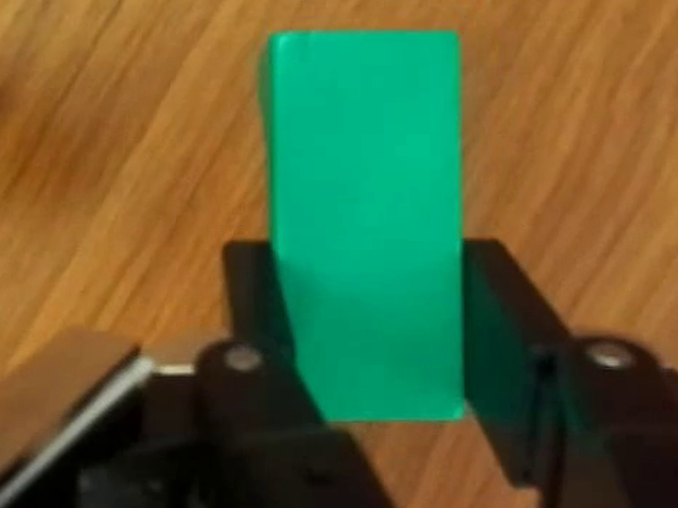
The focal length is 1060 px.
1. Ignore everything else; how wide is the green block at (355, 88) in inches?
Approx. 1.1 inches
